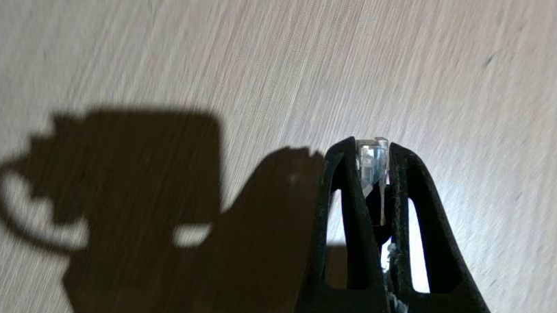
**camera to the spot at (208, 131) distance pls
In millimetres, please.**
It's about 185mm away.

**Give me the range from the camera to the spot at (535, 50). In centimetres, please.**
Roughly 18.8cm.

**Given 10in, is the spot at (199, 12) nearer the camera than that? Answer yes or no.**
yes

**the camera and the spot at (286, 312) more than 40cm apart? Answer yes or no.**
no

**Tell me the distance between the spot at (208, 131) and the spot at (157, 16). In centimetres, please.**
Somewhere around 5.1cm.

